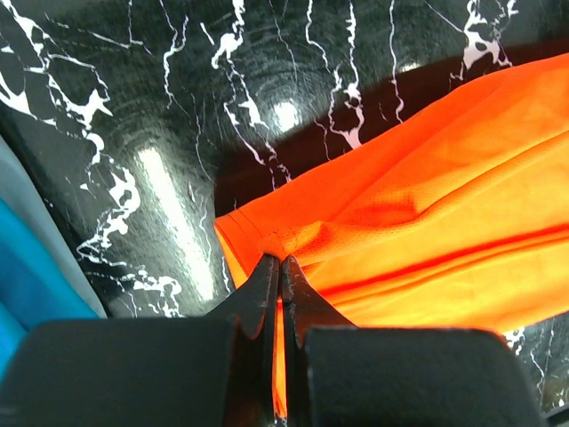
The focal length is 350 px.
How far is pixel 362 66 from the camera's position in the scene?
0.215 m

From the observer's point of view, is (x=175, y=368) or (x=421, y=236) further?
(x=421, y=236)

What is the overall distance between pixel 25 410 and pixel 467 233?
31.1 centimetres

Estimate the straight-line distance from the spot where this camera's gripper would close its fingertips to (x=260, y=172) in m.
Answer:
0.092

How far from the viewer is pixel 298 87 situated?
211 millimetres

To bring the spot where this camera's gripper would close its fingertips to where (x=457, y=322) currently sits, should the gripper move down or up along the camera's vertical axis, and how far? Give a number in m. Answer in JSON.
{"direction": "down", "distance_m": 0.079}

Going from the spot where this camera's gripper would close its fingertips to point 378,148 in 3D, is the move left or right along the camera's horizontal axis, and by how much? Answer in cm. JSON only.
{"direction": "right", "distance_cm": 5.5}

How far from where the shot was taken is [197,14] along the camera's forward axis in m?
0.184

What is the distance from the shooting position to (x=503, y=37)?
23.0cm

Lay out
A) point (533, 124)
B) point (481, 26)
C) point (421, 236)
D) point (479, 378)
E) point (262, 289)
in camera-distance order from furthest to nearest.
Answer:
point (421, 236)
point (481, 26)
point (533, 124)
point (262, 289)
point (479, 378)

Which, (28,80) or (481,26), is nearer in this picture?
(28,80)

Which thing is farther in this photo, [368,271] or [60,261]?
[368,271]

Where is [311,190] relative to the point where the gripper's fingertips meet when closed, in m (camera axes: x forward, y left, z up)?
(0.046, -0.016, 0.034)

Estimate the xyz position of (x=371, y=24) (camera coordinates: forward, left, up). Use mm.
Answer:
(207, -51, 116)

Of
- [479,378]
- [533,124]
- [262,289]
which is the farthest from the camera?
[533,124]

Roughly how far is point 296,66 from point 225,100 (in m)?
0.047

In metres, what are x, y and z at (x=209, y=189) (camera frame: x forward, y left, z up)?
(0.223, 0.049, 0.018)

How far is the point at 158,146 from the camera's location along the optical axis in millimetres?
205

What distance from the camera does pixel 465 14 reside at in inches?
8.59

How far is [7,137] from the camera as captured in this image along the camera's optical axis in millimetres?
185

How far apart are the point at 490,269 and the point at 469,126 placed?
0.183m

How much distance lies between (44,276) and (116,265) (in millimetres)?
47

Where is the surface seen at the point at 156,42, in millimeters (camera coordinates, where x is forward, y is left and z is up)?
(184, 70, 94)

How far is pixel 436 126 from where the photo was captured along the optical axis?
18.9cm

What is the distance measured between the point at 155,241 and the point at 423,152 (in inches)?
6.74

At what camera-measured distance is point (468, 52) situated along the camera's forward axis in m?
0.228

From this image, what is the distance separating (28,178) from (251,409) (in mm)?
198
